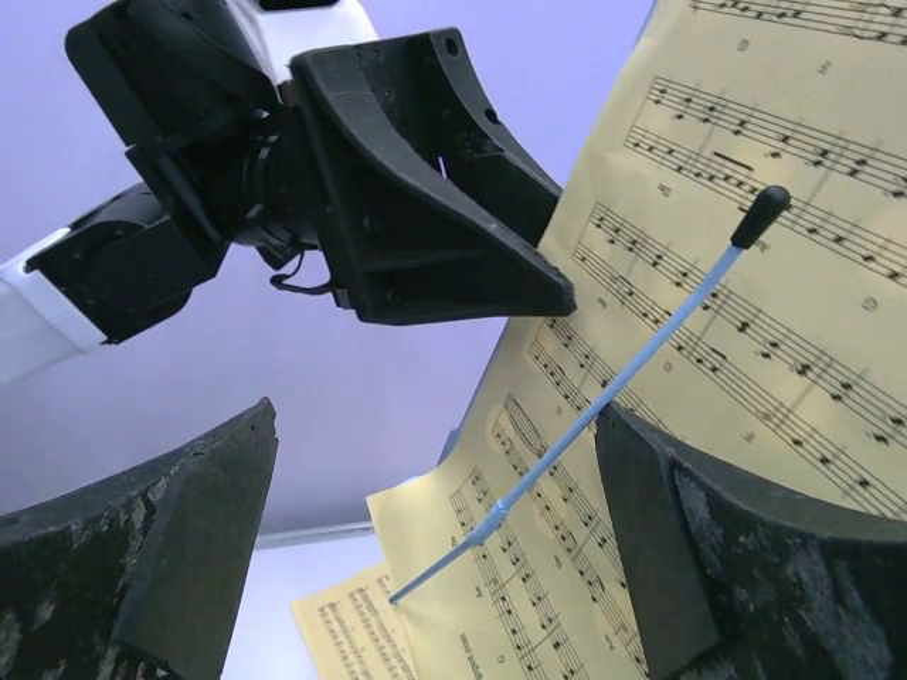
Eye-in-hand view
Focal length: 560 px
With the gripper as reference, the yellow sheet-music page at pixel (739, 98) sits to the right.
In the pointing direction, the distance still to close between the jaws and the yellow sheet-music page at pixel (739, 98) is 5.8 centimeters.
